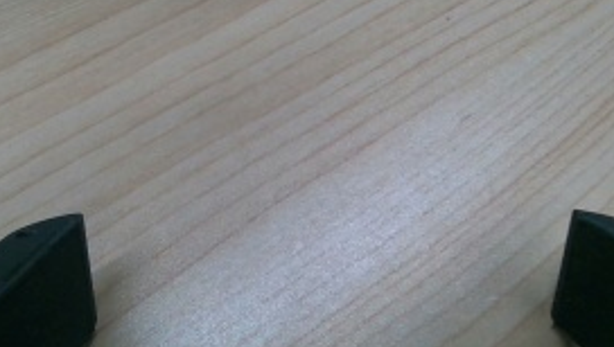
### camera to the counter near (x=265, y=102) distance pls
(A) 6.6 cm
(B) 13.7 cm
B

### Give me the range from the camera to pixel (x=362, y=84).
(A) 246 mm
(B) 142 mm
B

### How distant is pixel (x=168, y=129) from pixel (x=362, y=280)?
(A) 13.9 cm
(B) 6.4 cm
B

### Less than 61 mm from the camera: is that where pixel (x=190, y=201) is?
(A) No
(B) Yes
A

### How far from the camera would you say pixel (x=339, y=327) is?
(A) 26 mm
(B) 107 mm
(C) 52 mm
B

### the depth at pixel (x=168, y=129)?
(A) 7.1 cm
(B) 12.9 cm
B

